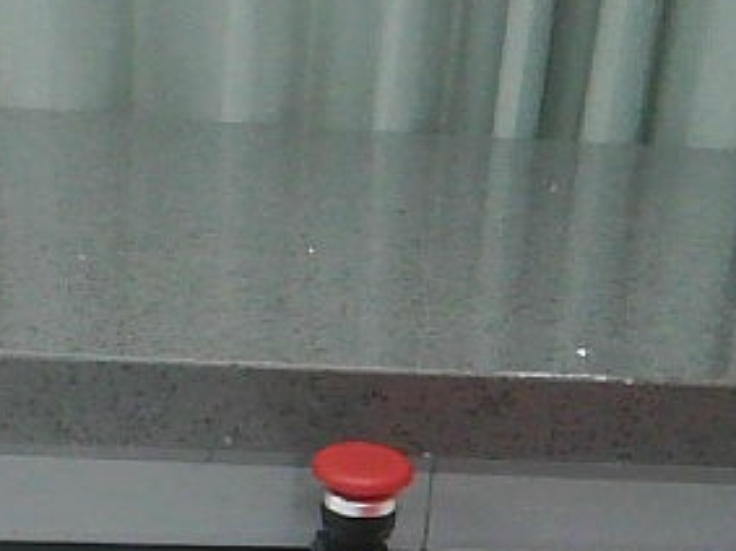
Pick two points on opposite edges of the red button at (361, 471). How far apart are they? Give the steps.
Actual span: about 3.7 cm
Endpoints: (315, 471), (414, 471)
Span in the image = 414 - 315 = 99 px
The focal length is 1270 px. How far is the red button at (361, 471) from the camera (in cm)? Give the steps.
Depth = focal length * actual span / span in the image = 1270 * 3.7 / 99 = 47.5 cm
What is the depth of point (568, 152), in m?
1.042
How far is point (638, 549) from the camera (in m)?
0.574
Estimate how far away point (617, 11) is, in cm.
99.1
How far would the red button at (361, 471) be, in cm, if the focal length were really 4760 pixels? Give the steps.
Depth = focal length * actual span / span in the image = 4760 * 3.7 / 99 = 177.9 cm
